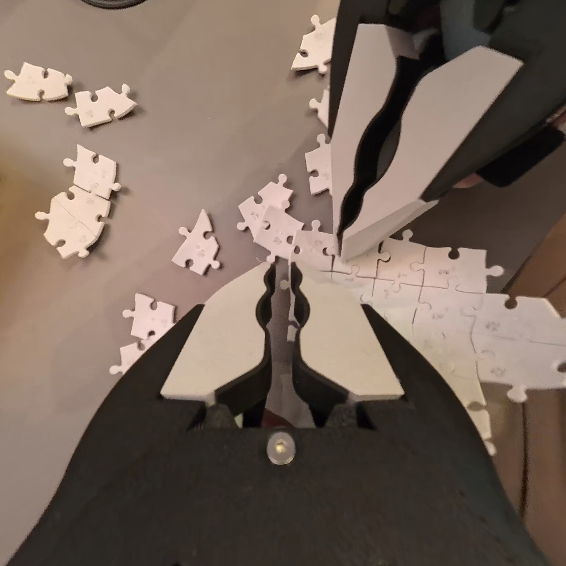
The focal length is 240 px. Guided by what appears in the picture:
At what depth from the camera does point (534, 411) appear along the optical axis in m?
0.18

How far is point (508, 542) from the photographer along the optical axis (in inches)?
1.59

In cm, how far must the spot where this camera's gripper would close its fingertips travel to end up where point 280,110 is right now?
10.8

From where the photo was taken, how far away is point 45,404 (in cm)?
16.4

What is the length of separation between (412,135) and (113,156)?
0.18 meters

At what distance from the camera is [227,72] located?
16.2cm

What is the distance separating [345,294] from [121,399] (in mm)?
82

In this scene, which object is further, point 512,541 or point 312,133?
point 312,133

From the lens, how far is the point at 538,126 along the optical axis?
0.07 meters

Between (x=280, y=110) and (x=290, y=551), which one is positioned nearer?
(x=290, y=551)

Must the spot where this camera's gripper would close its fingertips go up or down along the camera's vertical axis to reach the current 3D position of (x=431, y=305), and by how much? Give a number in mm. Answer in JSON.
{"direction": "down", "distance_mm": 23}

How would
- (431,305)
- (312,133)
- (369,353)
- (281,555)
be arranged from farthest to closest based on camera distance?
(312,133) → (431,305) → (369,353) → (281,555)

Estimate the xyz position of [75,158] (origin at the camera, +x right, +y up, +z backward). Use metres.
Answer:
(-0.144, 0.086, -0.165)

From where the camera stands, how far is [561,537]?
159 millimetres

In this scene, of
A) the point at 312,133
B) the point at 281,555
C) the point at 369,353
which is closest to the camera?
the point at 281,555

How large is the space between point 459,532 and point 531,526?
0.746 feet

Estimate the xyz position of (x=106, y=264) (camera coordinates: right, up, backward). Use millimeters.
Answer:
(-122, 13, -164)

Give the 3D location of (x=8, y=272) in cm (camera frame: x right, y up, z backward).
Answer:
(-19.1, 0.7, -16.6)

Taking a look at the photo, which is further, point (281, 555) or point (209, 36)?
point (209, 36)

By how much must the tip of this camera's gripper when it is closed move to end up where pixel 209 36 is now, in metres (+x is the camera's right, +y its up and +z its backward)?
(-0.051, 0.159, -0.020)

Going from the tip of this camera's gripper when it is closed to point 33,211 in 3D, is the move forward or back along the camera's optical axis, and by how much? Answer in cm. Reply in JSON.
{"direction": "forward", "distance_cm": 2.3}

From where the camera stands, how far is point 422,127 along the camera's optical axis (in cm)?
8.3

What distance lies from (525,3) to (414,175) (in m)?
0.04

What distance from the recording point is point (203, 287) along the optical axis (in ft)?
0.53

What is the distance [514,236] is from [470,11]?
0.13 m

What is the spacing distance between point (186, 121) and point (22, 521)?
0.30 metres

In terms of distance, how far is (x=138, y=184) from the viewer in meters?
0.16
